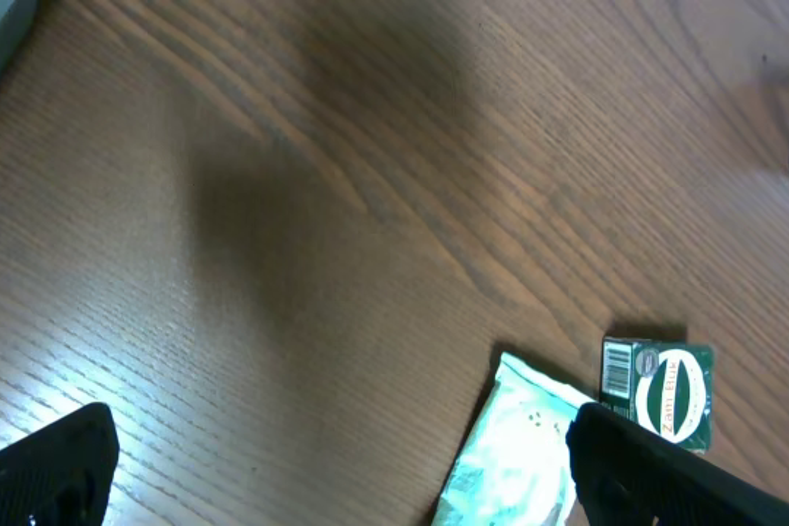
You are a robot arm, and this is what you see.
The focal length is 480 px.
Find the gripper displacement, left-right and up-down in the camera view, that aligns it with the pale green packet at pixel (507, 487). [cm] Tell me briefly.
8.7 cm to the right and 13.5 cm down should do it.
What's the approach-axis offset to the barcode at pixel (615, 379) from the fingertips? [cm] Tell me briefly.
15.0 cm ahead.
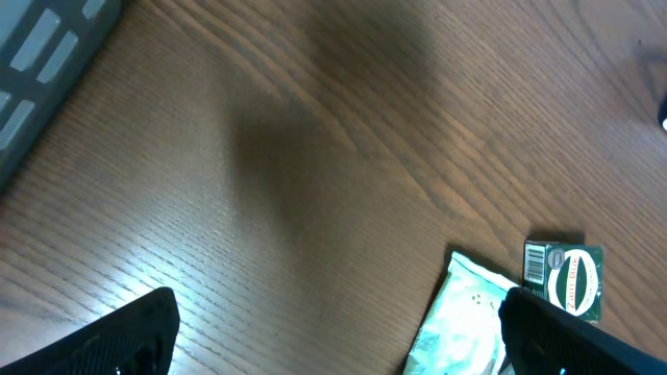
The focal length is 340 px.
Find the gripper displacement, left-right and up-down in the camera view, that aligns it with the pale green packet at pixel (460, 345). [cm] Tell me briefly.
8.9 cm to the right and 13.4 cm down should do it.
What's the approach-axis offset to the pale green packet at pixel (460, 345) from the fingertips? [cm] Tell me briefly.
9.6 cm ahead.
